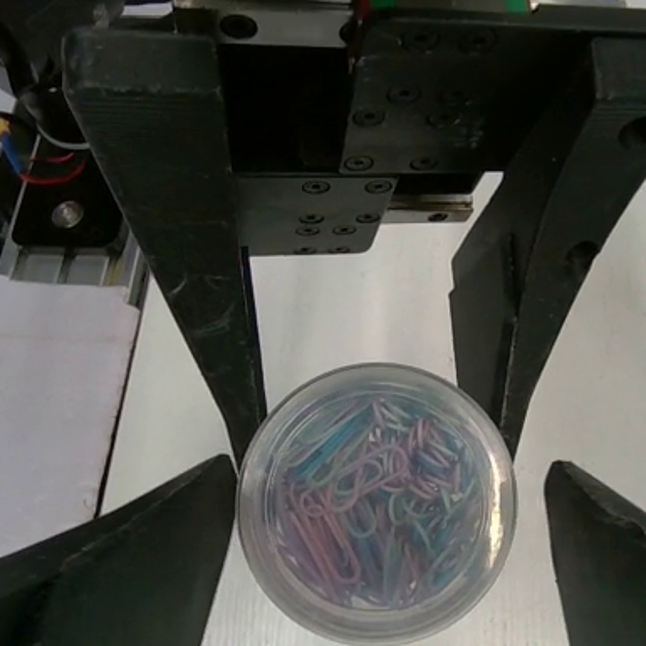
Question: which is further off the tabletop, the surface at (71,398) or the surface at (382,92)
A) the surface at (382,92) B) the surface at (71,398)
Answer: A)

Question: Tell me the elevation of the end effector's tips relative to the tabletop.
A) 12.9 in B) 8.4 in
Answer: B)

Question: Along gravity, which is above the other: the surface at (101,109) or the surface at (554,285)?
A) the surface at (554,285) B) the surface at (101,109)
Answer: B)

